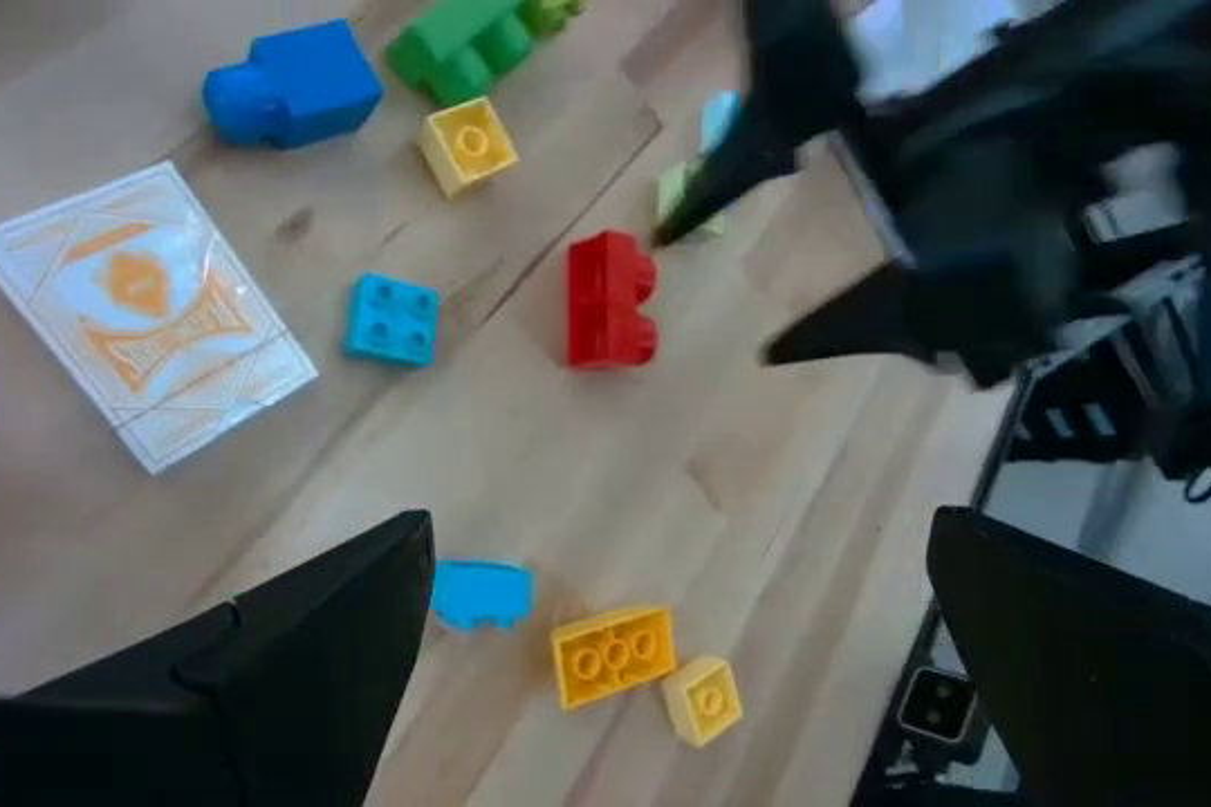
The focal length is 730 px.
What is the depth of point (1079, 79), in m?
0.22
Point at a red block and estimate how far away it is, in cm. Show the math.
Location: (611, 270)
Edges: (612, 232), (612, 368)
Apparent span = 368 - 232 = 136 px
Real span ≈ 6.5 cm
Distance = focal length * real span / apparent span = 730 * 6.5 / 136 = 34.9 cm
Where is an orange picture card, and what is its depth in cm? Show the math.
Location: (124, 279)
Edges: (65, 201), (225, 428)
Apparent span = sqrt((225 - 65)^2 + (428 - 201)^2) = 278 px
Real span ≈ 8.9 cm
Distance = focal length * real span / apparent span = 730 * 8.9 / 278 = 23.4 cm
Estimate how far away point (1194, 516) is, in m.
2.91
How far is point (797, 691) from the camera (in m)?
0.43
